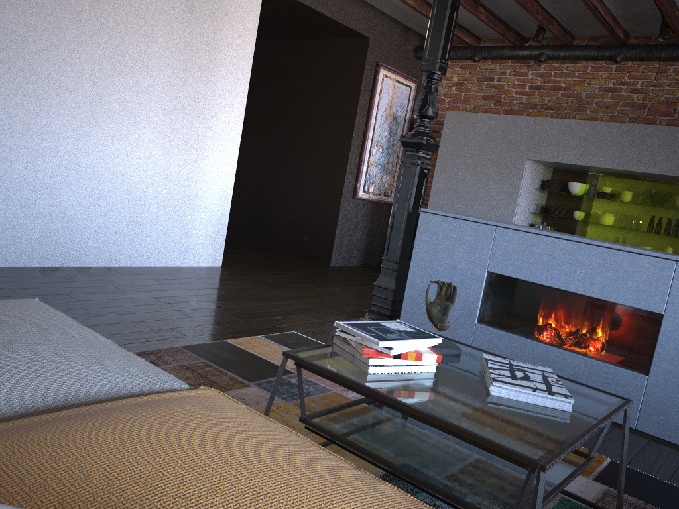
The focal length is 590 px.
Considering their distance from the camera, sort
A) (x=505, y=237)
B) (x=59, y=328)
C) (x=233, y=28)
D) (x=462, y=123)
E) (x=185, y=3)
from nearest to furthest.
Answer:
(x=59, y=328) → (x=505, y=237) → (x=185, y=3) → (x=233, y=28) → (x=462, y=123)

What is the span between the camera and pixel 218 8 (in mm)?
4597

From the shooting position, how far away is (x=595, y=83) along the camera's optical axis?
573 centimetres

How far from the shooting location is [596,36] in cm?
571

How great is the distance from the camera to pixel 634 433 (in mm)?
2731

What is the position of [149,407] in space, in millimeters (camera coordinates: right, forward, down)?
(-379, 1172, 298)

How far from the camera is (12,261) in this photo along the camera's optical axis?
3818mm

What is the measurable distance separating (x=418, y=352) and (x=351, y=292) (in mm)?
3388

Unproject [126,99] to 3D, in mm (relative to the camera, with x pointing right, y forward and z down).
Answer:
(-1514, 4175, -1127)

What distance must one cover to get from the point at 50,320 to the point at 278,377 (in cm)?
68

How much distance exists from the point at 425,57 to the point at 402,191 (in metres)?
0.84

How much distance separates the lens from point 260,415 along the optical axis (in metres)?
1.32

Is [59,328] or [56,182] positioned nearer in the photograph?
[59,328]

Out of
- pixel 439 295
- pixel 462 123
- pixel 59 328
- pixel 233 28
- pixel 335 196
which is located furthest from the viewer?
pixel 335 196

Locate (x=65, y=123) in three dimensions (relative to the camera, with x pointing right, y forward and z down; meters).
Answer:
(-1.81, 3.89, -0.89)

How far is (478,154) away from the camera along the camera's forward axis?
5.74m

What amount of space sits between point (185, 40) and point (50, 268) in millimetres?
1946

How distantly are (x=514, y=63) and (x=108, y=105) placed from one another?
13.8ft

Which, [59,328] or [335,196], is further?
[335,196]

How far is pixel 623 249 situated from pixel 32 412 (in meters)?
2.56

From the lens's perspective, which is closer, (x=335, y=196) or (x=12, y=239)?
(x=12, y=239)

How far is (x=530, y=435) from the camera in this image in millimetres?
1362

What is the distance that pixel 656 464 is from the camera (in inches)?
94.5
